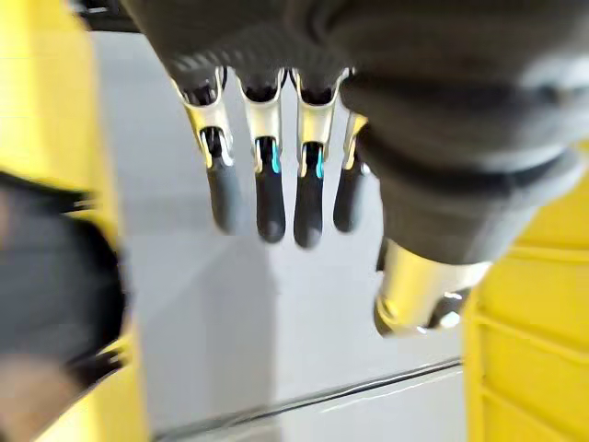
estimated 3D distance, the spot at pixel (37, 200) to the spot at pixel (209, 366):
22.9 inches
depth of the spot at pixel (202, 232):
26.9 inches
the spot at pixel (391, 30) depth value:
1.9 inches
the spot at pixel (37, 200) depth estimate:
10.0 inches
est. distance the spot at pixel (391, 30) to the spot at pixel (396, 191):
1.4 inches
